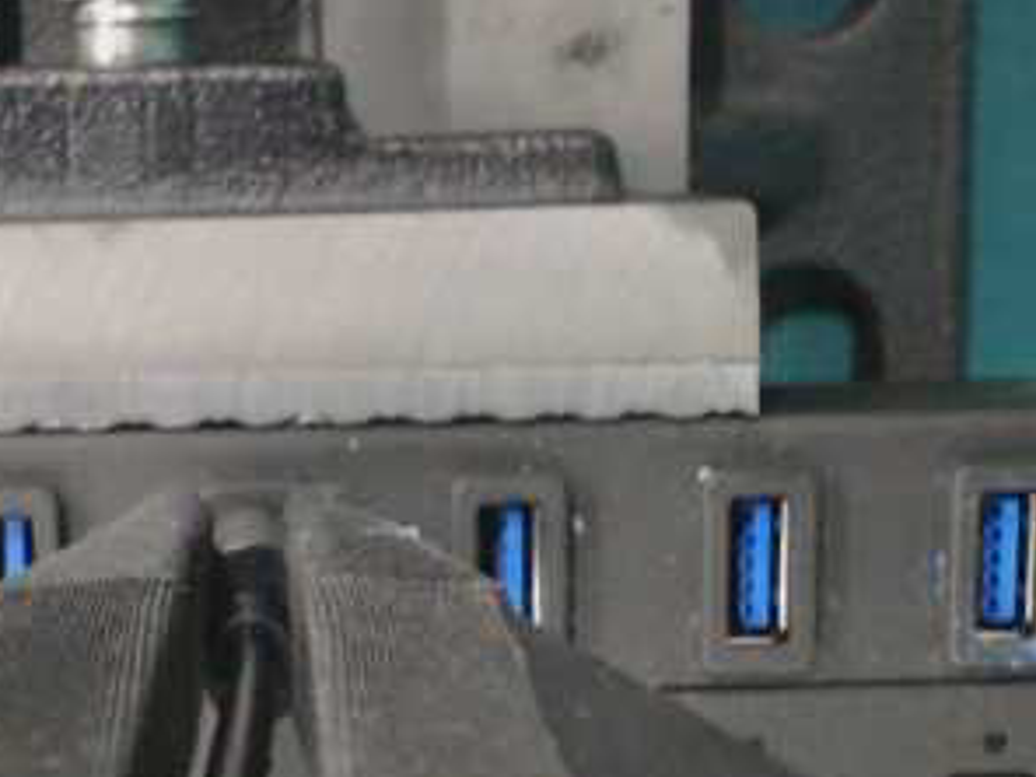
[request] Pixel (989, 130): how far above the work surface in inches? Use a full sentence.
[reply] Pixel (989, 130) is 0.0 inches above the work surface.
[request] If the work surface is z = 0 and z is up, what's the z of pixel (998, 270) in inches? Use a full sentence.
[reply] Relative to the work surface, the height of pixel (998, 270) is 0.0 inches.
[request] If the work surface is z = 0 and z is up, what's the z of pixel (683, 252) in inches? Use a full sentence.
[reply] Pixel (683, 252) is 2.1 inches above the work surface.
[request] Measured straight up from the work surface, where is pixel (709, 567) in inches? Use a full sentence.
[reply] Measured up from the work surface, pixel (709, 567) is at 2.2 inches.
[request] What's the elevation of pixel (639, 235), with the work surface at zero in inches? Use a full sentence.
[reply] Pixel (639, 235) is 2.1 inches above the work surface.
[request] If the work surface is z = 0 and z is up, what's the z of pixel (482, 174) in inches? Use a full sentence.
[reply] Measured up from the work surface, pixel (482, 174) is at 2.0 inches.
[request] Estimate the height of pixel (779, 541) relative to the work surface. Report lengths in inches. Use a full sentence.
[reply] Pixel (779, 541) is 2.1 inches above the work surface.
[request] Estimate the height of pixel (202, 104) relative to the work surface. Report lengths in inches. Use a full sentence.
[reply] Pixel (202, 104) is 1.9 inches above the work surface.
